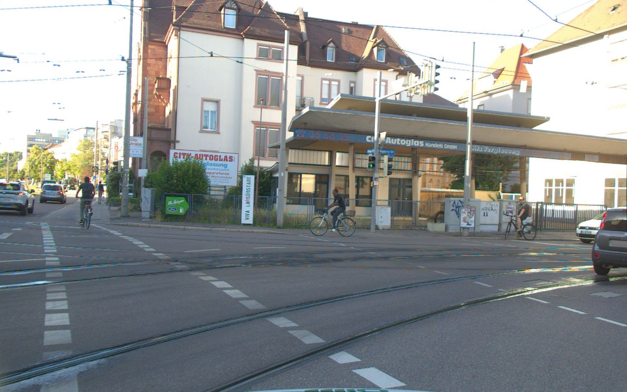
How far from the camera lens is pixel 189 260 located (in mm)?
11157

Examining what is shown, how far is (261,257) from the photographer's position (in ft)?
40.0

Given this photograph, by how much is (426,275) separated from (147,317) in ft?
19.3

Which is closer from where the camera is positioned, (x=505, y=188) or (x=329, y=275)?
(x=329, y=275)

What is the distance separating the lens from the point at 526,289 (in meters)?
9.16

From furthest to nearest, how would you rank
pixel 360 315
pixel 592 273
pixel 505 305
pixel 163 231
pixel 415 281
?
pixel 163 231 > pixel 592 273 > pixel 415 281 > pixel 505 305 > pixel 360 315

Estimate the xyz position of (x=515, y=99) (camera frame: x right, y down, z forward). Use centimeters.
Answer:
(2137, -971, 5732)

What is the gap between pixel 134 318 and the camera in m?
6.11

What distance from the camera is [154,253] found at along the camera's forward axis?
1240 cm

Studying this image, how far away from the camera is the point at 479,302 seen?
7970 millimetres

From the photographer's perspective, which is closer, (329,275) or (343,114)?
(329,275)

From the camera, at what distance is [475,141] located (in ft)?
88.3

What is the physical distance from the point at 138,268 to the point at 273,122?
33.2 metres

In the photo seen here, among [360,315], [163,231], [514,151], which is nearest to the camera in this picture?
[360,315]

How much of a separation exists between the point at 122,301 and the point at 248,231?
14.1 meters

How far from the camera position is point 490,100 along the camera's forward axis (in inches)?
2306

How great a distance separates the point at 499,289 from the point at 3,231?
1472cm

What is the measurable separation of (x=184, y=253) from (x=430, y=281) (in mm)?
6030

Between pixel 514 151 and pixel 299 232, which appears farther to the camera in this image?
pixel 514 151

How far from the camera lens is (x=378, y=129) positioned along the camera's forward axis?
2220cm

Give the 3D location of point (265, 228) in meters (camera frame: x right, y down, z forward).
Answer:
(-2.19, 1.40, 21.73)

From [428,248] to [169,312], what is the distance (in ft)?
35.9

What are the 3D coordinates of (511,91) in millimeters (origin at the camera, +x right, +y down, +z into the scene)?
(20977, -10450, 57383)
